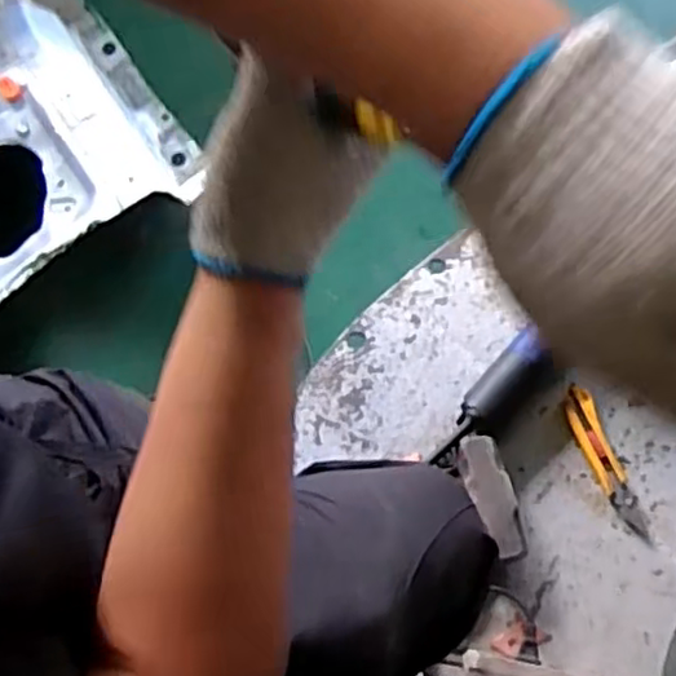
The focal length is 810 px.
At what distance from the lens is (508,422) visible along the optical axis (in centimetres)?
96.9

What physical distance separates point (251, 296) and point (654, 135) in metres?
0.216

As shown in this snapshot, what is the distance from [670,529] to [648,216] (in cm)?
80.9

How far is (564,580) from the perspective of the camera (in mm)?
889

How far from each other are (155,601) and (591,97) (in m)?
0.311

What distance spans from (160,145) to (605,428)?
112.9 centimetres

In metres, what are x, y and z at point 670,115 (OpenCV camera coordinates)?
(0.078, -0.052, 0.192)

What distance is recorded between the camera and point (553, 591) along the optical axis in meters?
0.885

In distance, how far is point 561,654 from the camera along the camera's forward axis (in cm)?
85.0

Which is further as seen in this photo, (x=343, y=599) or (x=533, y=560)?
(x=533, y=560)

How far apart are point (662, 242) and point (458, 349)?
82.2cm

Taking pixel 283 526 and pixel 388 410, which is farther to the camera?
pixel 388 410

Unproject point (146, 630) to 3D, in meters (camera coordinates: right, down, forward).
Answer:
(-0.094, 0.144, 0.395)

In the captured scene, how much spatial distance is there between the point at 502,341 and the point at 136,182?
0.721 meters

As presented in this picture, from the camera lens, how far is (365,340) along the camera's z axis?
1.010 metres

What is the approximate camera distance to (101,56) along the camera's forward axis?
5.731 feet

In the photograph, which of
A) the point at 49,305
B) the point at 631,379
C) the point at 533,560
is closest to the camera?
the point at 631,379

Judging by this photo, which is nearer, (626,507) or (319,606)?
(319,606)

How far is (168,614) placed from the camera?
0.388 m

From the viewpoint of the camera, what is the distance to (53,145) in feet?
4.749

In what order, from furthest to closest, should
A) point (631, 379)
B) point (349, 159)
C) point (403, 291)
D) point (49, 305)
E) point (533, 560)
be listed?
point (49, 305)
point (403, 291)
point (533, 560)
point (349, 159)
point (631, 379)

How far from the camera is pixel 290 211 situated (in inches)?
14.16

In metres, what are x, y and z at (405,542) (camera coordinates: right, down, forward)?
(0.051, 0.156, 0.617)
